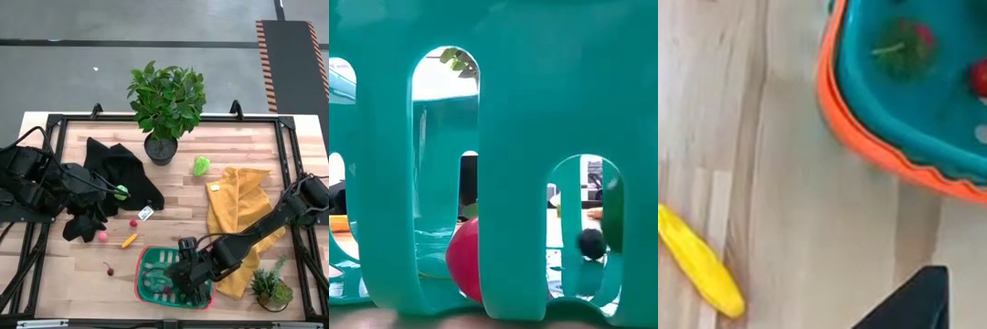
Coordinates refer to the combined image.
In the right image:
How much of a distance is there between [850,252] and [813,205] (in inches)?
1.32

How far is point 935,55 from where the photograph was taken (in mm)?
405

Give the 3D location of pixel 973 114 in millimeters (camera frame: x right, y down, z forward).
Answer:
(97, -32, 433)

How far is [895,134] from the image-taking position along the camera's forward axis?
311 mm

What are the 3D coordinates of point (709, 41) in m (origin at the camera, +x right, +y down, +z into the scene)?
(-0.058, -0.066, 0.390)

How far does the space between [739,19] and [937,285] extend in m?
0.324

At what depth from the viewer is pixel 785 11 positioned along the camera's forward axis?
0.409 metres

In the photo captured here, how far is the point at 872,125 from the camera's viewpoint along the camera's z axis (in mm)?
310

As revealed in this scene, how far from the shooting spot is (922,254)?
1.316ft

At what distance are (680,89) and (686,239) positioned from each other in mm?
81

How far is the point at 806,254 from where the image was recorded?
0.380m

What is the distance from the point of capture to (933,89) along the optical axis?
427 mm

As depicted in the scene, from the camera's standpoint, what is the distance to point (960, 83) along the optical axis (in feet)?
1.430

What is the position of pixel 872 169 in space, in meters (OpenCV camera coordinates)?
(0.030, 0.003, 0.404)

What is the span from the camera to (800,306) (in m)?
0.372

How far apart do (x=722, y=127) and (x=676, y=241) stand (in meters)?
0.067
